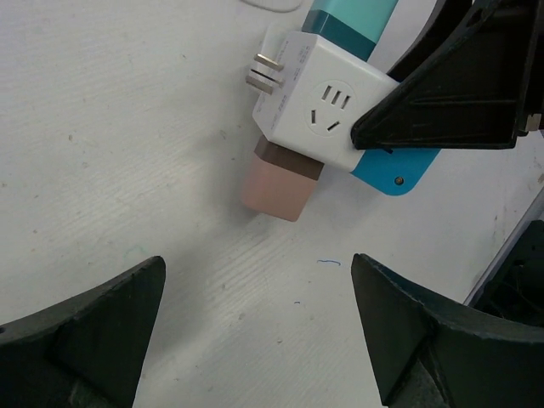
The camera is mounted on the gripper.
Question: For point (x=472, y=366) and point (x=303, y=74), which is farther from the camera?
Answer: point (x=303, y=74)

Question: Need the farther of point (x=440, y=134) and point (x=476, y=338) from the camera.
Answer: point (x=440, y=134)

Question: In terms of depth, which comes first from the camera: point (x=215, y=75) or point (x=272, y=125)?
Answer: point (x=272, y=125)

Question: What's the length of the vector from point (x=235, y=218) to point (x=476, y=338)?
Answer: 0.197 metres

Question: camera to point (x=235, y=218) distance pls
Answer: 0.245 metres

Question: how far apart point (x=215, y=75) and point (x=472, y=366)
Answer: 0.252 metres

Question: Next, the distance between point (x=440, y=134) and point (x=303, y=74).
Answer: 0.082 metres

